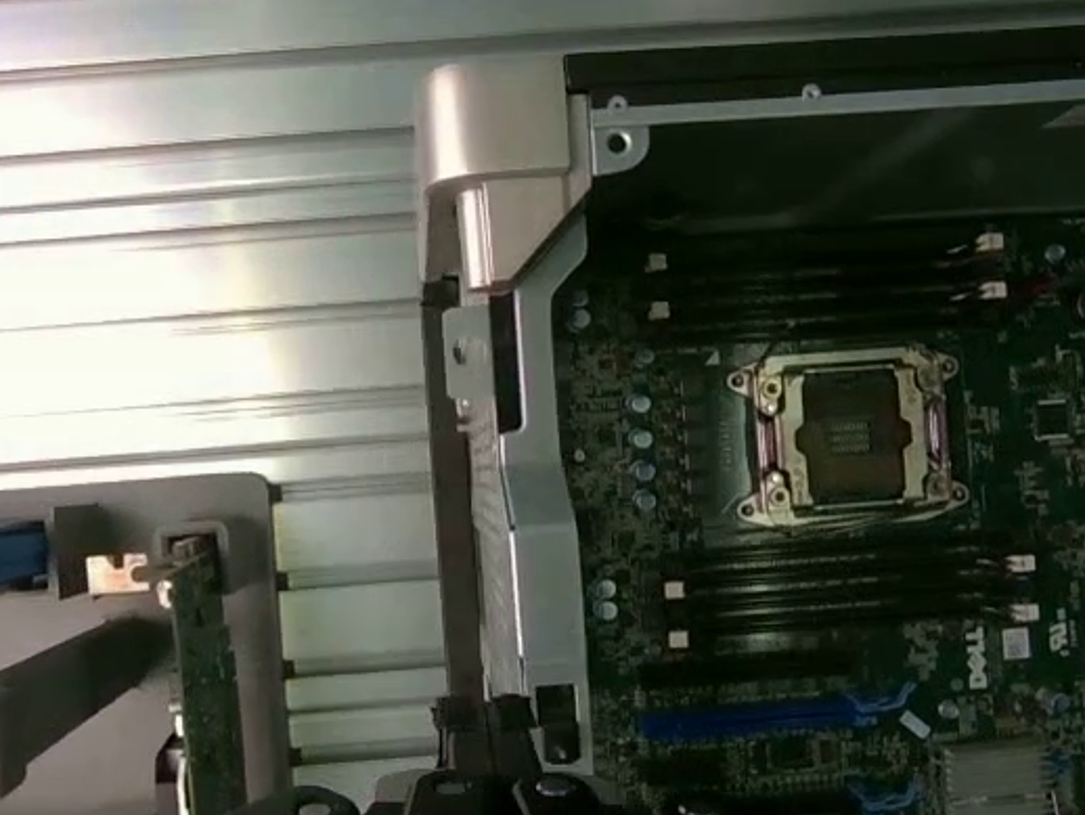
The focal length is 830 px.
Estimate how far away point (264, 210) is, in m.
0.374
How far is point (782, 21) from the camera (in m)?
0.372
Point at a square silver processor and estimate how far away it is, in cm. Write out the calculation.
Position in the image: (849, 420)
Endpoints: (753, 445), (947, 429)
Size in pixels = √((947 − 753)² + (445 − 429)²) = 195 px
Physical size ≈ 8.6 cm
Depth = focal length × physical size ÷ size in pixels = 830 × 8.6 ÷ 195 = 36.6 cm
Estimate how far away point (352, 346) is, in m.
0.373
